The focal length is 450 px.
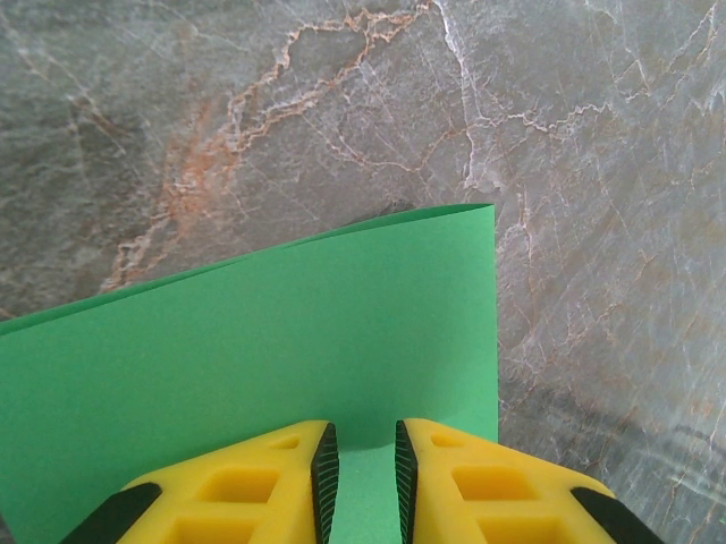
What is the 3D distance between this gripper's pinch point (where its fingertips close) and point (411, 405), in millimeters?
15

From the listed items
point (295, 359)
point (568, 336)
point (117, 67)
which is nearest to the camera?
point (117, 67)

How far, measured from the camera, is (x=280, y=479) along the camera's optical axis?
65 millimetres

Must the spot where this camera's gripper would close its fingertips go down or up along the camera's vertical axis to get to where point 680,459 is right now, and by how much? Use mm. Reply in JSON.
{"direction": "down", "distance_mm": 61}

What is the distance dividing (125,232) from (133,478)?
0.040 metres

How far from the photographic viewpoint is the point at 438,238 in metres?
0.098

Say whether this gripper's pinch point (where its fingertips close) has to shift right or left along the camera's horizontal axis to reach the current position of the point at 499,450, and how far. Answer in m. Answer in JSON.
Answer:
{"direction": "right", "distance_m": 0.022}

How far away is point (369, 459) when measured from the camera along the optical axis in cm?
9.9

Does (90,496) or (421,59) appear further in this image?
(421,59)

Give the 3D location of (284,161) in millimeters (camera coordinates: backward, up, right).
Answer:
(-78, 20, -13)

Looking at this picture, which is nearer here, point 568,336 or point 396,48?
point 396,48

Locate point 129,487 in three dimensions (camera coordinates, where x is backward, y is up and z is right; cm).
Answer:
(-6.3, -3.0, -3.2)

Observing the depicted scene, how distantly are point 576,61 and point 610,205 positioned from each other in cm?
4.8

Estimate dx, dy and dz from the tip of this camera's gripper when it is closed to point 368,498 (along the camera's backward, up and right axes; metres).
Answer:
(-0.008, -0.017, 0.001)

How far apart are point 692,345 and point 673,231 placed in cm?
6.9

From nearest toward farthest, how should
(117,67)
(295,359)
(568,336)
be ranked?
(117,67) < (295,359) < (568,336)

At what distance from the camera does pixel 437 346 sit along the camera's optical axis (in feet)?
0.341

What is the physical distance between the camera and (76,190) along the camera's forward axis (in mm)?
61

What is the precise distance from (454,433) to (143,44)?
0.080 meters

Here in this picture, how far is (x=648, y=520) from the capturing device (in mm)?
216

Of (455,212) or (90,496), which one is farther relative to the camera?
(455,212)

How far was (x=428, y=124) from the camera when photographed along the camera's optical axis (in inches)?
3.74

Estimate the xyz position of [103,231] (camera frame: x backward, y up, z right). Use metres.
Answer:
(-0.064, 0.006, -0.037)

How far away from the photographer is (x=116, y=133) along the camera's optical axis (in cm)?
6.3

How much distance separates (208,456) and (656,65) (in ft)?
0.573

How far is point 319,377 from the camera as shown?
8.7cm

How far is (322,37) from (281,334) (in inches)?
2.10
